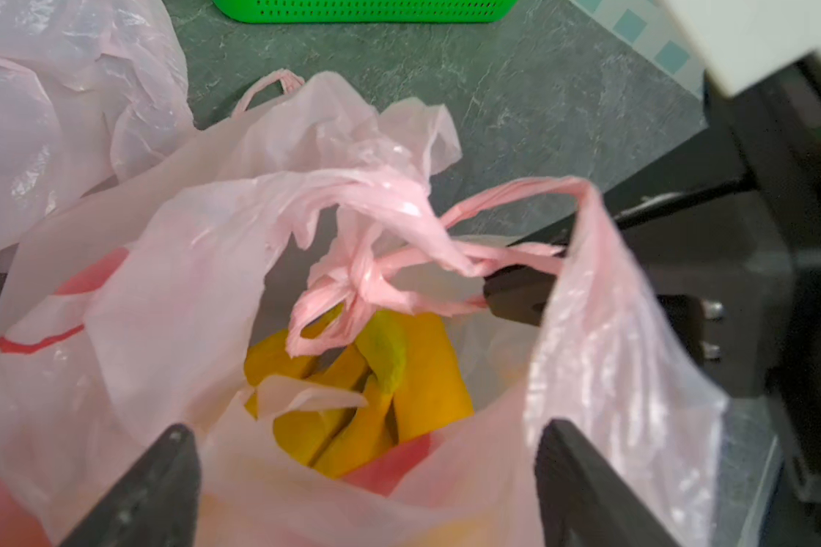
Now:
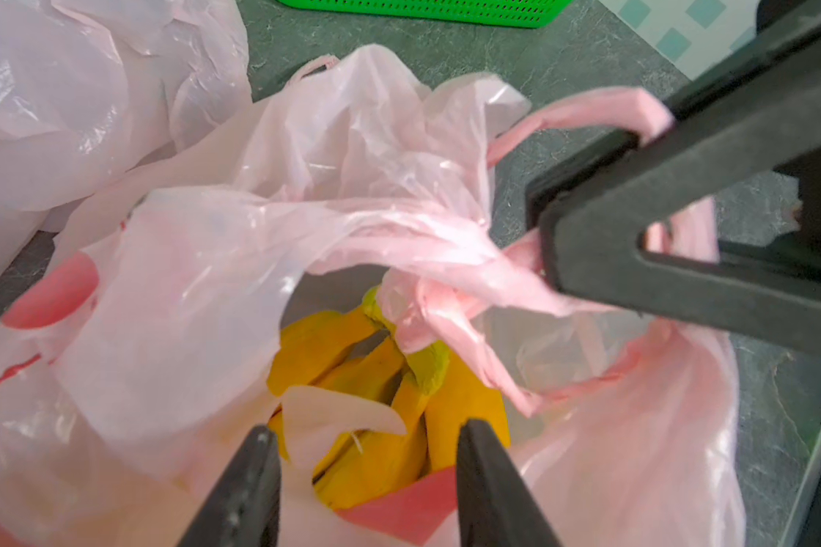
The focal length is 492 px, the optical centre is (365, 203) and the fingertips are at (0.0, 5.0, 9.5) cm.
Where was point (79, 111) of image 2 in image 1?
[8, 157]
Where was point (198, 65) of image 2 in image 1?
[134, 97]
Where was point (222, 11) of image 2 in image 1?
[155, 41]
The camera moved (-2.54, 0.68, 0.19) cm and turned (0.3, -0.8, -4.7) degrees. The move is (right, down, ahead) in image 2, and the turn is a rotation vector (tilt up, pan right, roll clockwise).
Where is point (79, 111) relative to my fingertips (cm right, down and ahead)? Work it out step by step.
In image 1: (8, 157)
Lens distortion: small
Without the rotation = (8, 157) rotated by (-0.3, 0.8, 4.7) degrees = (23, 132)
Parallax in x = 23 - 79 = -56 px
Pixels from centre = 23 - 365 = -342 px
Depth = (focal length * move right - pixels from centre * move ahead) / parallax = (492 * (-2.54) - (-342) * 0.19) / (-56) = (-1249.68 - (-64.98)) / (-56) = -1184.7 / (-56) = 21.2 cm
Right of the camera ~ -12.4 cm
Down from the camera ~ -3.7 cm
Offset = (right, down, depth) - fingertips = (-12.4, -3.7, 21.2) - (0.0, 5.0, 9.5) = (-12.4, -8.7, 11.7) cm
Is that point where the fingertips would close? no
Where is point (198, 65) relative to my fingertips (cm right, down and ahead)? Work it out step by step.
In image 1: (134, 97)
Lens distortion: small
Without the rotation = (134, 97) rotated by (-0.3, 0.8, 4.7) degrees = (152, 82)
Parallax in x = 152 - 198 = -46 px
Pixels from centre = 152 - 365 = -213 px
Depth = (focal length * move right - pixels from centre * move ahead) / parallax = (492 * (-2.54) - (-213) * 0.19) / (-46) = (-1249.68 - (-40.47)) / (-46) = -1209.21 / (-46) = 26.3 cm
Right of the camera ~ -8.9 cm
Down from the camera ~ -6.9 cm
Offset = (right, down, depth) - fingertips = (-8.9, -6.9, 26.3) - (0.0, 5.0, 9.5) = (-8.9, -11.9, 16.8) cm
Is that point where the fingertips would close? no
